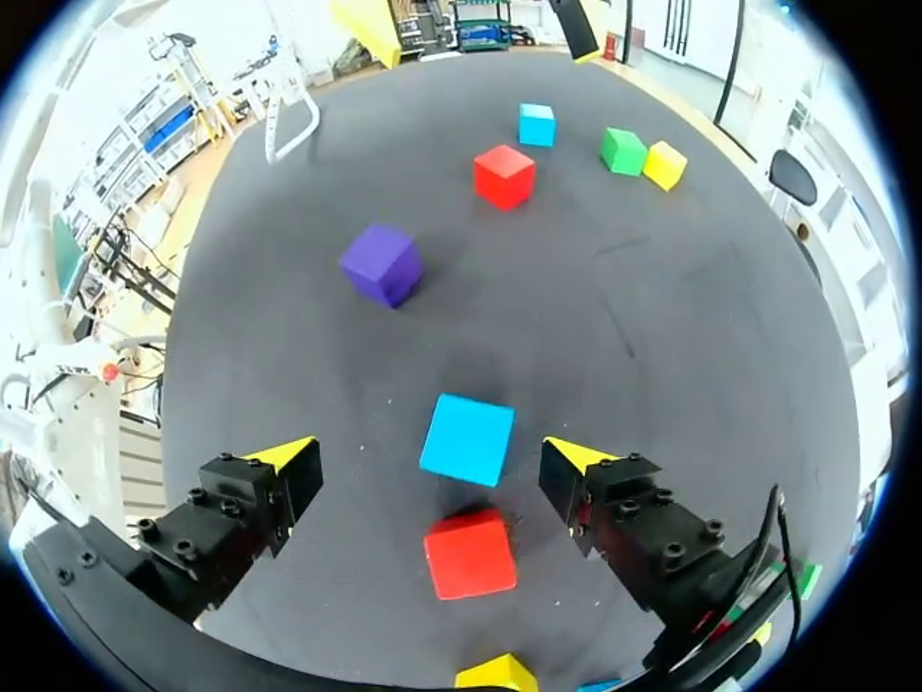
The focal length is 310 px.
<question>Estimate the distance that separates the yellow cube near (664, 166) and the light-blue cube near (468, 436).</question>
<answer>Approx. 26.1 cm.</answer>
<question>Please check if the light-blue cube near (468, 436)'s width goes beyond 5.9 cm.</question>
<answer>No.</answer>
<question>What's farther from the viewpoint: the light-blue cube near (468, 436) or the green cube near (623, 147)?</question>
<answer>The green cube.</answer>
